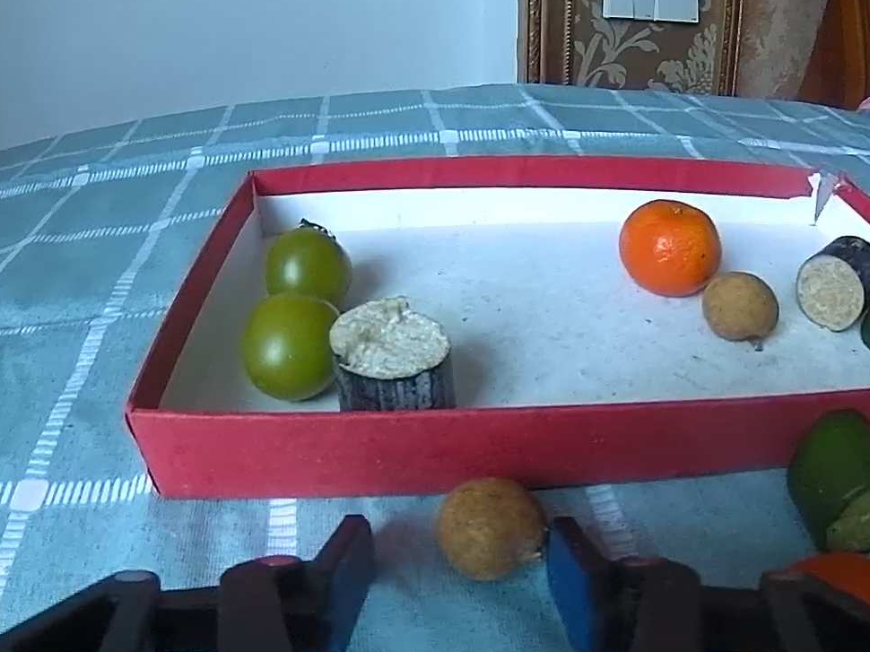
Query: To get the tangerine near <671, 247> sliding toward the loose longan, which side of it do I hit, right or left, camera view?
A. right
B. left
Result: A.
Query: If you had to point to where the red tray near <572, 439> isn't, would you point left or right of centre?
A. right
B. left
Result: B.
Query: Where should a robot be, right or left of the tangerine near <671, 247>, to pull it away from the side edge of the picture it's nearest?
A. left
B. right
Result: A.
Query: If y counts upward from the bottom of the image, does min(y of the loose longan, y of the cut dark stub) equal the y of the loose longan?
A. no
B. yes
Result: B.
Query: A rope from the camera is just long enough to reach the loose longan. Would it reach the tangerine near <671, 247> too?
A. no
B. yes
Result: A.
